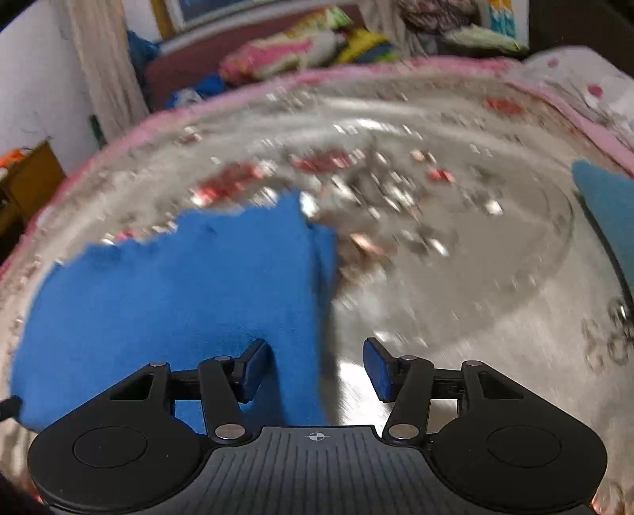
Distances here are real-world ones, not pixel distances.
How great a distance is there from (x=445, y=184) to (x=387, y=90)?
0.393 m

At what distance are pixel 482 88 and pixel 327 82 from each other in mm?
400

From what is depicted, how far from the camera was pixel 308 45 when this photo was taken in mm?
1190

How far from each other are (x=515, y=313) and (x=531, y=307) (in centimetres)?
1.5

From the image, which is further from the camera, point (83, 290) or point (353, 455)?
point (83, 290)

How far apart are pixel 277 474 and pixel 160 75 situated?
94.24 inches

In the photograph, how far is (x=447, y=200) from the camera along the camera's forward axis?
0.885 feet

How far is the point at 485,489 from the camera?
0.119ft

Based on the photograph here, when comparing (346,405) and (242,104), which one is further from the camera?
(242,104)

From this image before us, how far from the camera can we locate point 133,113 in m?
1.632

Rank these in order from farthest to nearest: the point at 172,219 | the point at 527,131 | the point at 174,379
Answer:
1. the point at 527,131
2. the point at 172,219
3. the point at 174,379

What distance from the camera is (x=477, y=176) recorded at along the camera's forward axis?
292 mm

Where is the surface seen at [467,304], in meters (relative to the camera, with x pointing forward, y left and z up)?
(0.184, -0.103, -0.022)

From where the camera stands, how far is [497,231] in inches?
8.92

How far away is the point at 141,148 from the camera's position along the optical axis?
637 millimetres

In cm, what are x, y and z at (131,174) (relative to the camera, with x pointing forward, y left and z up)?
(49.0, 38.0, 20.2)

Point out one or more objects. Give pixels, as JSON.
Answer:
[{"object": "teal cloth", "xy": [606, 202]}]

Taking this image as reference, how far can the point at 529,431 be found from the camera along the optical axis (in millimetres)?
48
